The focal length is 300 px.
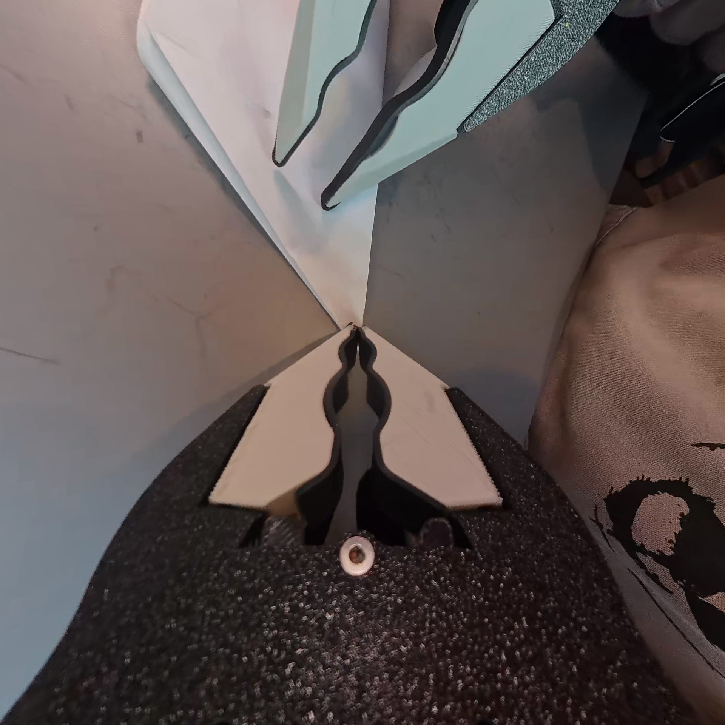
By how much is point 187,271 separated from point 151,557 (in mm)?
109

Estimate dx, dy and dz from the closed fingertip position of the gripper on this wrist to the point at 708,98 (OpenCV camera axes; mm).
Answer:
(717, -532, 477)

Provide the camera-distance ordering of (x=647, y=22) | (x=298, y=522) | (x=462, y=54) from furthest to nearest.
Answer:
(x=647, y=22)
(x=462, y=54)
(x=298, y=522)

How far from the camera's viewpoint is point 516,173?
0.729ft

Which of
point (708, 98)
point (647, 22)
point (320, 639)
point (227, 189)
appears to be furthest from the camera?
point (708, 98)

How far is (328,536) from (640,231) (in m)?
0.320

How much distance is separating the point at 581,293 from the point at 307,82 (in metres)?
0.240

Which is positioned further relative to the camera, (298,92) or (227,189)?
(227,189)

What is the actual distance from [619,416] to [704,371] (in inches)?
1.71

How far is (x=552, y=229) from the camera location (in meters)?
0.237

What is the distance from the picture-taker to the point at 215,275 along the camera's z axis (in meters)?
0.132

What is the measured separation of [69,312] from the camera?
11.0 centimetres

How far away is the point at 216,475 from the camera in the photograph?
69 millimetres

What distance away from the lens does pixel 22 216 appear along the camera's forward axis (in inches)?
4.17

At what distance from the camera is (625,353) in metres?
0.191

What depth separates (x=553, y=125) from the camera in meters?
0.244

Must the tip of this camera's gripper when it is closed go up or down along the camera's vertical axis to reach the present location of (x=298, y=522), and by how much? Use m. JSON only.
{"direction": "down", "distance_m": 0.050}

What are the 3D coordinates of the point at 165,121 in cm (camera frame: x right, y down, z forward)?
(-8.2, -10.0, 12.6)

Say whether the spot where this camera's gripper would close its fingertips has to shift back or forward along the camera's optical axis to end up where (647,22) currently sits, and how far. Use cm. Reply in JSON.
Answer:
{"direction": "forward", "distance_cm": 12.7}

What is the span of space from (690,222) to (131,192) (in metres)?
0.344

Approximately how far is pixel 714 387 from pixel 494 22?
0.630ft

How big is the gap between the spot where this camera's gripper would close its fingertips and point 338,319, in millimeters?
15

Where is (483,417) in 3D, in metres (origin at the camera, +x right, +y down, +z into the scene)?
(0.034, 0.015, 0.086)

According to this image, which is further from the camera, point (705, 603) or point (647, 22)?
point (647, 22)

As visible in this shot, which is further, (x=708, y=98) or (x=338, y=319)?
(x=708, y=98)

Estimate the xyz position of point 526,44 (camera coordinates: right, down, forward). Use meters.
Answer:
(0.058, -0.112, 0.107)

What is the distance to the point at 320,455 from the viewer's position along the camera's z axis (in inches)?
2.92
